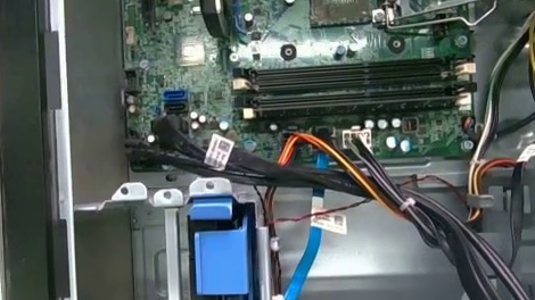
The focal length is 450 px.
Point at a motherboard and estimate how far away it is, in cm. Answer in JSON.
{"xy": [257, 36], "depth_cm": 32.5}
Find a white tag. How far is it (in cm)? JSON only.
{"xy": [219, 149], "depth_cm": 25.6}
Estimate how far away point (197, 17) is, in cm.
33.1
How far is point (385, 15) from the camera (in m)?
0.314
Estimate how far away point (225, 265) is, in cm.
18.6
